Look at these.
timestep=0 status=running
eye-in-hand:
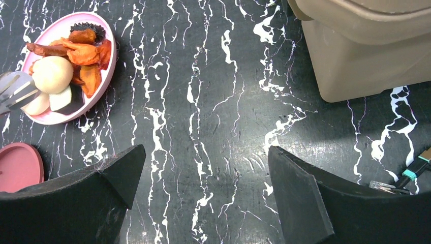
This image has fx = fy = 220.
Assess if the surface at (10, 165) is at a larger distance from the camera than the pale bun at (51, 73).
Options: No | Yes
Yes
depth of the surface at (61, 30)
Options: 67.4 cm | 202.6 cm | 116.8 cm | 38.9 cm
38.9 cm
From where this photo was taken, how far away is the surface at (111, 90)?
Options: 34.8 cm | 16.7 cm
34.8 cm
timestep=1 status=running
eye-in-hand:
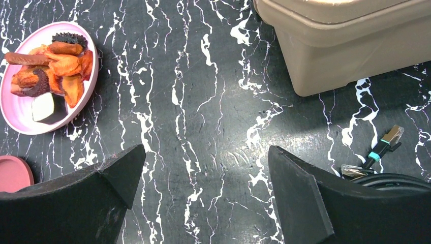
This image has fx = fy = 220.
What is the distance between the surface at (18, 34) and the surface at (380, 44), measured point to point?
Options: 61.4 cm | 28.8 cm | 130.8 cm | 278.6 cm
61.4 cm
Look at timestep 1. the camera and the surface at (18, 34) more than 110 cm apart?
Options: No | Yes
No
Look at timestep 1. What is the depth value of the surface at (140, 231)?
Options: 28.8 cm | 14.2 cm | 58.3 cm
28.8 cm
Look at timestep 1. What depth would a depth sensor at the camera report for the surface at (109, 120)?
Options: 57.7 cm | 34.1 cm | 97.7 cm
34.1 cm
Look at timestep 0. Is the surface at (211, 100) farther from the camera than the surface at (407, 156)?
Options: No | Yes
Yes
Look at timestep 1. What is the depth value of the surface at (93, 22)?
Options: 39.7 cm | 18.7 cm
39.7 cm
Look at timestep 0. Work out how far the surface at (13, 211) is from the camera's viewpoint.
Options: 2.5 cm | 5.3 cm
5.3 cm
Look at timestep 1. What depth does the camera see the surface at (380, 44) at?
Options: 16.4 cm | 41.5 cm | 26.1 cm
16.4 cm
